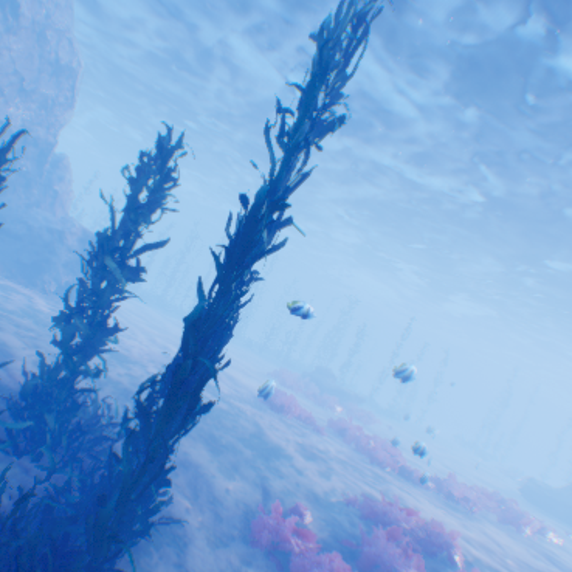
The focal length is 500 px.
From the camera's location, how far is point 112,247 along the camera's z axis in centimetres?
813

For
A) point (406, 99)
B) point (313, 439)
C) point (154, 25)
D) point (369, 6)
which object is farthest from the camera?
point (154, 25)

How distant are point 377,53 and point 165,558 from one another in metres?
16.5

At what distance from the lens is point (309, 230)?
49699mm

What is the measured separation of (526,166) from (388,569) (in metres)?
16.6

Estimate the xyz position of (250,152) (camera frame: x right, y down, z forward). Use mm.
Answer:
(-2622, -9038, 34081)

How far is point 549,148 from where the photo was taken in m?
18.7

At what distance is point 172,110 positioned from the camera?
3265 cm

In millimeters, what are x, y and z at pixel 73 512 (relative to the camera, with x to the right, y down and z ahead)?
(-3017, 3201, 6648)

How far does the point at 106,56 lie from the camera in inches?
1121

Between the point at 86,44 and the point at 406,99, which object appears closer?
the point at 406,99

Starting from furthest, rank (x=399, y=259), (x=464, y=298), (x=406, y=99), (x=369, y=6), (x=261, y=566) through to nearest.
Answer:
1. (x=464, y=298)
2. (x=399, y=259)
3. (x=406, y=99)
4. (x=261, y=566)
5. (x=369, y=6)

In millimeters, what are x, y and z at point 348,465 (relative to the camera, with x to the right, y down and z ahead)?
(1769, 5392, 14867)

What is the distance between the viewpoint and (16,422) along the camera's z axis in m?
7.17

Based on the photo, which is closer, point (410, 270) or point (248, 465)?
point (248, 465)

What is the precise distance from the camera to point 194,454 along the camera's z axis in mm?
10961

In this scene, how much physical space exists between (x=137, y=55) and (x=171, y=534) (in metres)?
25.3

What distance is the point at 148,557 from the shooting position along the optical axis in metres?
7.49

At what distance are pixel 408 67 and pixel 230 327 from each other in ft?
46.0

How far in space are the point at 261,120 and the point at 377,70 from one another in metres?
10.4

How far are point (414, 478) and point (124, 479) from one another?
545 inches

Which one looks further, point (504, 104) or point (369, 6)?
point (504, 104)

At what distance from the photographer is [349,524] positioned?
11241mm
